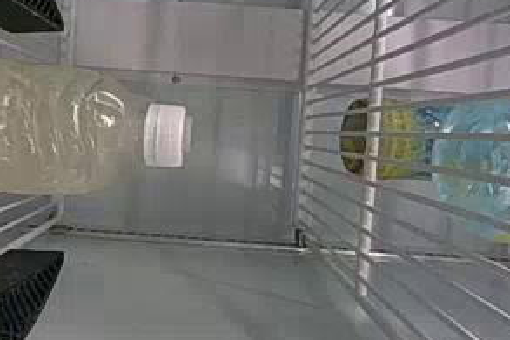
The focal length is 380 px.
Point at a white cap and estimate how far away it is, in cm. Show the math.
Pixel: (166, 128)
Edges: (166, 105), (166, 166)
Span in the image = 166 - 105 = 61 px
True span ≈ 2.9 cm
Depth = focal length * true span / span in the image = 380 * 2.9 / 61 = 18.1 cm
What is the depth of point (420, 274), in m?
0.370
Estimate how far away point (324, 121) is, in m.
0.452
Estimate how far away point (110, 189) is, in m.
0.468
